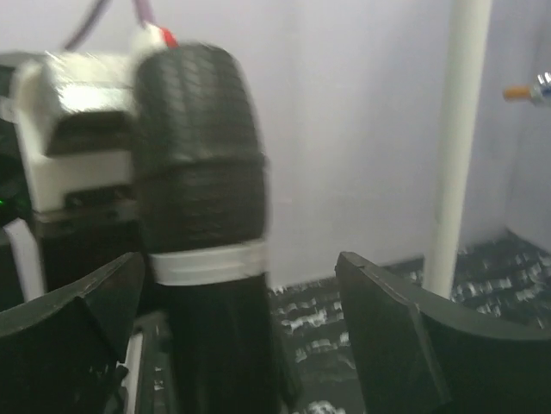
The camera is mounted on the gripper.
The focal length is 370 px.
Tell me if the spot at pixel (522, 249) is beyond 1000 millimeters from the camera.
No
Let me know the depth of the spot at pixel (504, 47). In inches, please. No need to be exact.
About 26 inches from the camera.
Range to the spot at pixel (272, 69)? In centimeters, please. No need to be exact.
Somewhere near 58 centimeters.
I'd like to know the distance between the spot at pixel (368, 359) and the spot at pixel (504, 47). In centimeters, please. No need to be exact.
The distance is about 71 centimeters.
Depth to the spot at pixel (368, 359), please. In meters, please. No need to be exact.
About 0.12 meters from the camera.
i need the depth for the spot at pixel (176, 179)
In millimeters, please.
The spot at pixel (176, 179) sits about 115 millimeters away.
